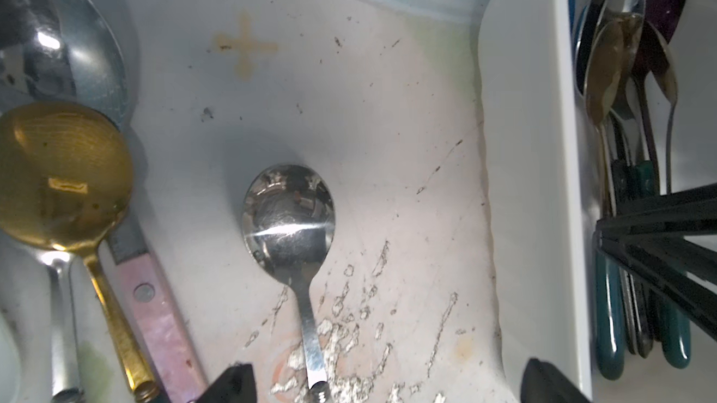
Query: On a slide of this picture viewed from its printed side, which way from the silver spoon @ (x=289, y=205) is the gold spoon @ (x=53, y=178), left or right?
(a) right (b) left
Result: (b)
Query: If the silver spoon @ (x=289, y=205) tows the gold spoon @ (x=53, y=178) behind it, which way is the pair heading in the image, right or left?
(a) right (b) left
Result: (a)
